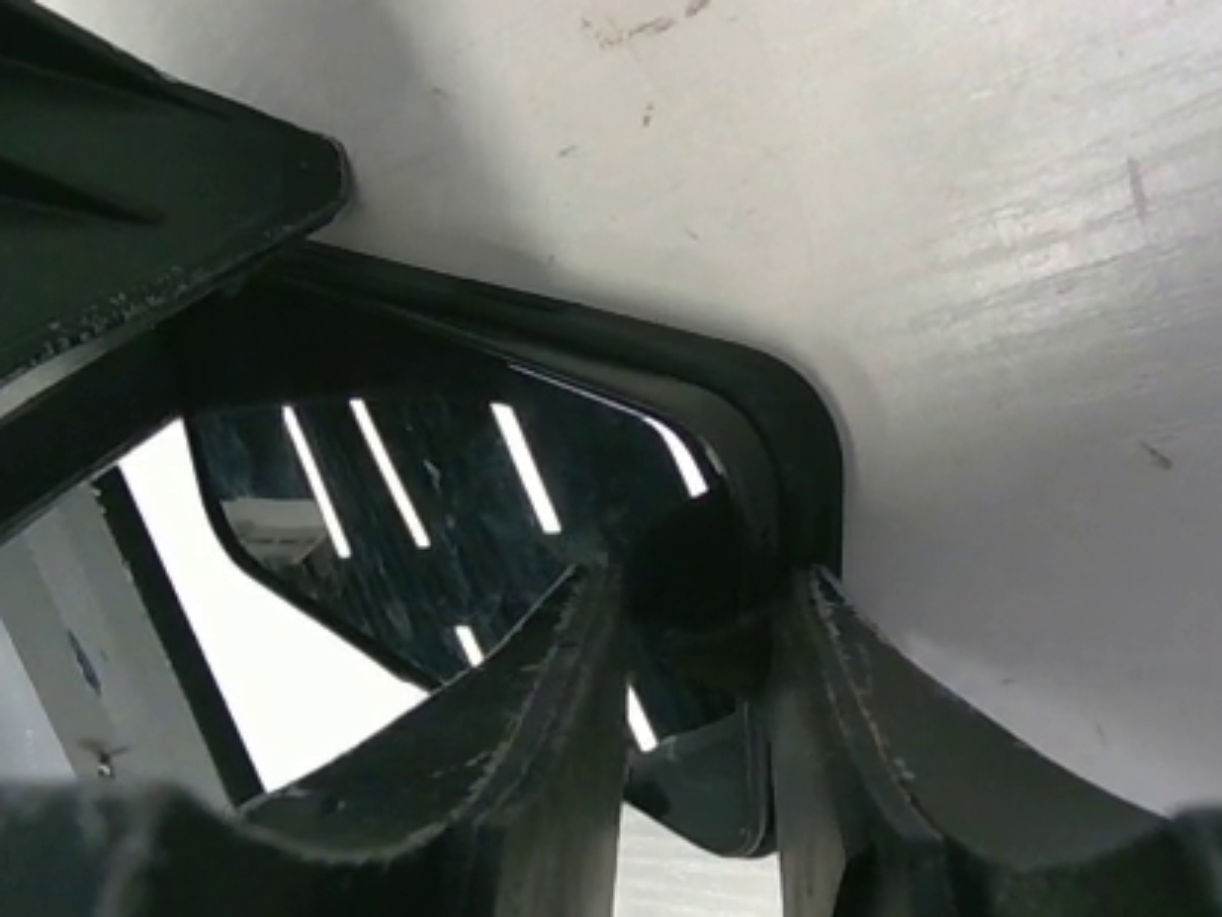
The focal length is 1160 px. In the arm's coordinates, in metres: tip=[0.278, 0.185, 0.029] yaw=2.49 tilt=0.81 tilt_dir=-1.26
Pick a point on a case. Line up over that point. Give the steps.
Case: pixel (760, 419)
Where the gripper would land: (693, 590)
Offset right in the picture ≈ 0.010 m
Offset up in the picture ≈ 0.026 m
Picture right, in the arm's axes = (cos(yaw), sin(yaw)) = (cos(2.49), sin(2.49)) = (-0.795, 0.606)
Picture up, in the arm's axes = (-sin(yaw), cos(yaw)) = (-0.606, -0.795)
Move = offset right × picture right + offset up × picture up = 0.010 × (-0.795, 0.606) + 0.026 × (-0.606, -0.795) = (-0.024, -0.015) m
Target = tip + move = (0.278, 0.185) + (-0.024, -0.015) = (0.254, 0.170) m
Length of the move = √((-0.024)² + (-0.015)²) = 0.028 m
Lined up to begin with (within 0.02 m)? 0.028 ≥ 0.02, so no
